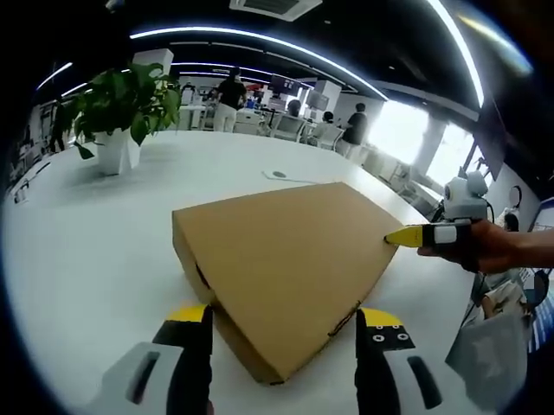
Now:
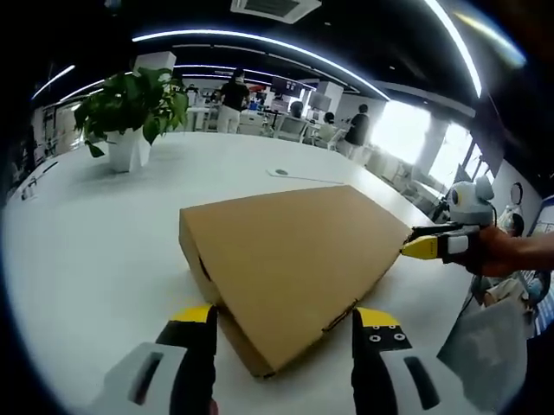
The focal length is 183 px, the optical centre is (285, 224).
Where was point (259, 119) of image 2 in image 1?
[255, 118]
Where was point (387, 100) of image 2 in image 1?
[385, 100]
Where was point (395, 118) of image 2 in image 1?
[393, 117]
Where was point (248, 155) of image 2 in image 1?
[243, 155]
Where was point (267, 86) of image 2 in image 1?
[265, 85]
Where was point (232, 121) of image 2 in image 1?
[228, 119]
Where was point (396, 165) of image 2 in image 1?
[394, 165]
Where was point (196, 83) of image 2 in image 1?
[193, 81]
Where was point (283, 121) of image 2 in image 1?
[280, 120]
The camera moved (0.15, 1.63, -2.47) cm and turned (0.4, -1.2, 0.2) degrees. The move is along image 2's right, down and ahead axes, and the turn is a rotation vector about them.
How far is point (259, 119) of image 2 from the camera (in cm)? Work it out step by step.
In image 1: (255, 118)
Lens distortion: too large to triangulate
Estimated depth ≈ 264.3 cm
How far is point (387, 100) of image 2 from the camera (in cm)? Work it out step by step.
In image 1: (385, 100)
Lens distortion: too large to triangulate
Estimated depth ≈ 369.9 cm
